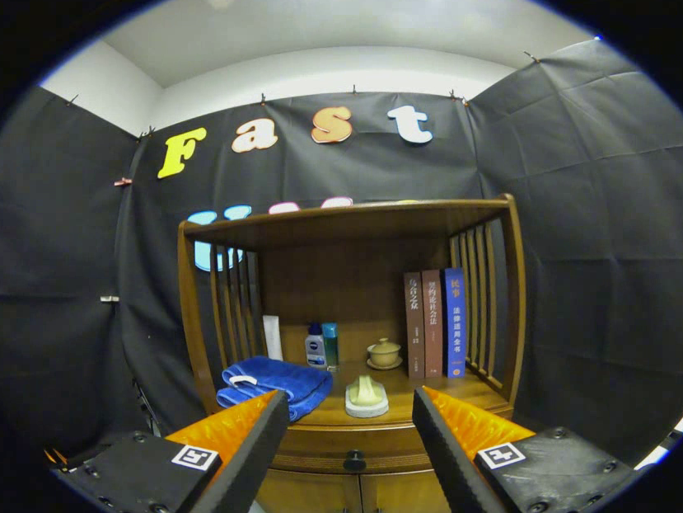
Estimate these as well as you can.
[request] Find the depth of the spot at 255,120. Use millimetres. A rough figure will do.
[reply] Roughly 1204 millimetres.
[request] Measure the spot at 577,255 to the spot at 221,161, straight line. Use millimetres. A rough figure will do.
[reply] Roughly 1556 millimetres.
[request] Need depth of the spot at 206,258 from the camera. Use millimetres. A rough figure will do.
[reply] Roughly 1037 millimetres.
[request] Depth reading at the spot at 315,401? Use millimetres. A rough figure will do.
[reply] Roughly 421 millimetres.
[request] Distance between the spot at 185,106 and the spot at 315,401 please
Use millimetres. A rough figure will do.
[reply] Roughly 1946 millimetres.
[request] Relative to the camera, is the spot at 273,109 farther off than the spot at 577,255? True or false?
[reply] True.
